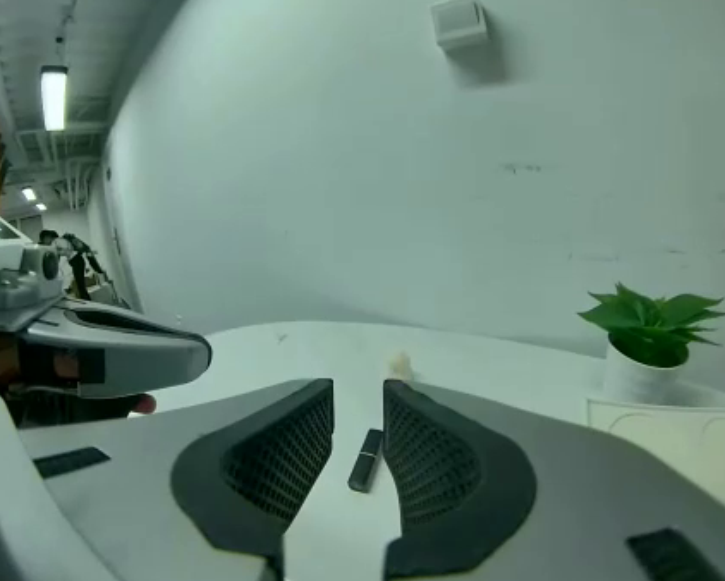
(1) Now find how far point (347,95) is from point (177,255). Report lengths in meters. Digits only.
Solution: 1.238
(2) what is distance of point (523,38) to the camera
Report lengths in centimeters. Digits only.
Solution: 26.7
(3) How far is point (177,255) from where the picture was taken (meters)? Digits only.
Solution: 1.200
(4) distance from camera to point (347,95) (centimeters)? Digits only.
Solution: 45.9
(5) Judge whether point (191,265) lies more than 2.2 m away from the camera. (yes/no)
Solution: no
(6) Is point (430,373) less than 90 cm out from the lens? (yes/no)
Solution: yes
